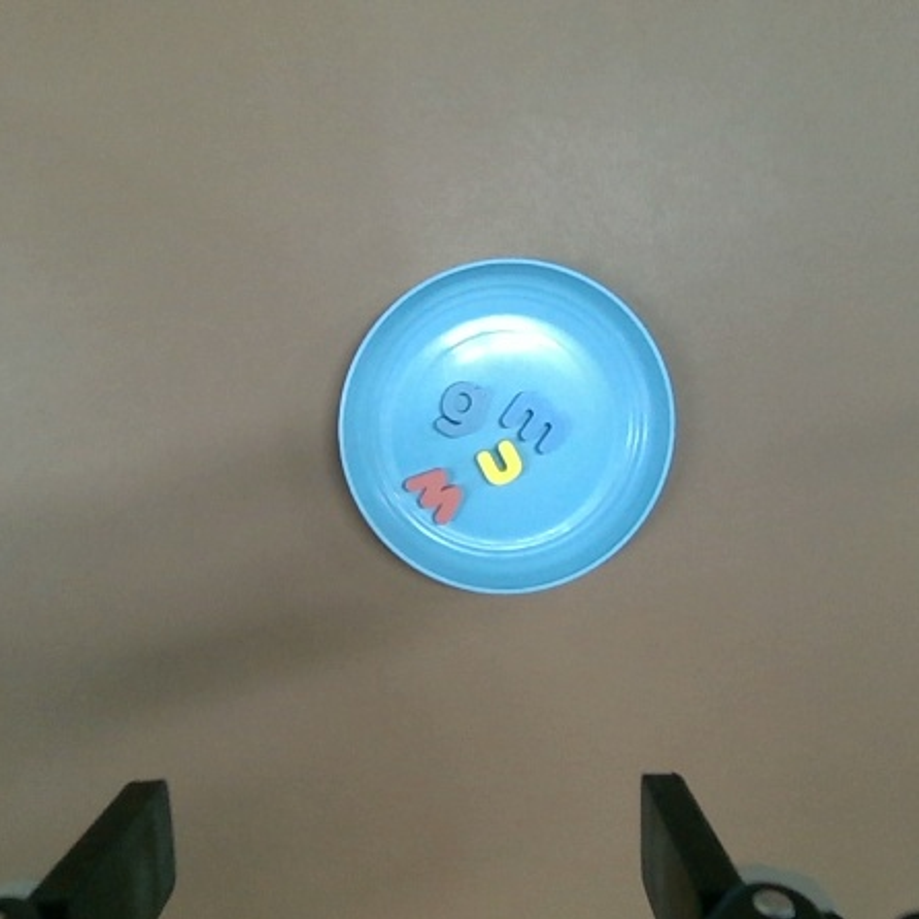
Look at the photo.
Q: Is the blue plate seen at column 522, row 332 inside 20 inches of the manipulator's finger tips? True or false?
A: true
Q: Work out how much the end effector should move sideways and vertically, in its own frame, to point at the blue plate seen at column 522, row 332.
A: right 2.0 inches, then up 4.8 inches
